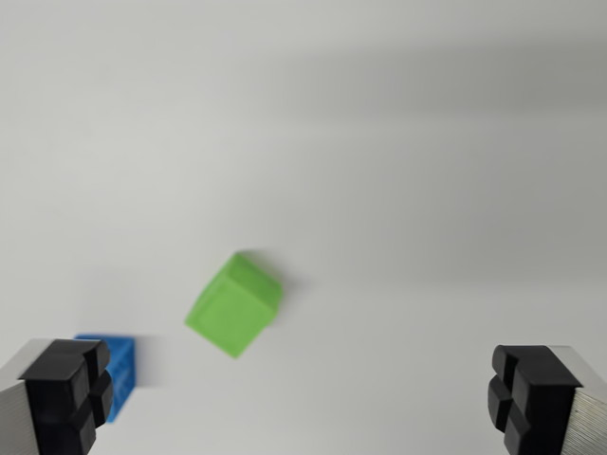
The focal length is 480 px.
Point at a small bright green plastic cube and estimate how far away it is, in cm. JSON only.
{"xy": [235, 304], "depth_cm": 38.4}
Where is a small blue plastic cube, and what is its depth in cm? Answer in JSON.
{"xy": [119, 370], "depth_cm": 42.0}
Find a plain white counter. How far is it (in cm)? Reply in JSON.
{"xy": [398, 142], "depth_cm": 40.1}
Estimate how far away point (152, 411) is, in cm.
47.3
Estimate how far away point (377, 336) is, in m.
0.448
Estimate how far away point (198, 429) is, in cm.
47.8
